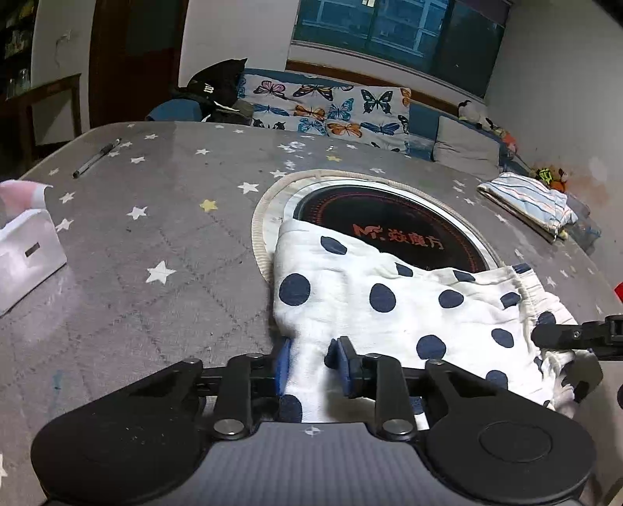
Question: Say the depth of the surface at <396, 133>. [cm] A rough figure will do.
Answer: 173 cm.

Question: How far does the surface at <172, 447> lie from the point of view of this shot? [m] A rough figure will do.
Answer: 0.05 m.

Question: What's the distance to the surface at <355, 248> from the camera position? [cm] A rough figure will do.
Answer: 22 cm.

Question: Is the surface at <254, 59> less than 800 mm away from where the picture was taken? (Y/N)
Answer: N.

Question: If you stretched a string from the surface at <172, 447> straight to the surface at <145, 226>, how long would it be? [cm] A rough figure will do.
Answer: 24 cm.

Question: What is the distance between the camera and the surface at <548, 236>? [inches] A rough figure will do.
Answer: 17 in.

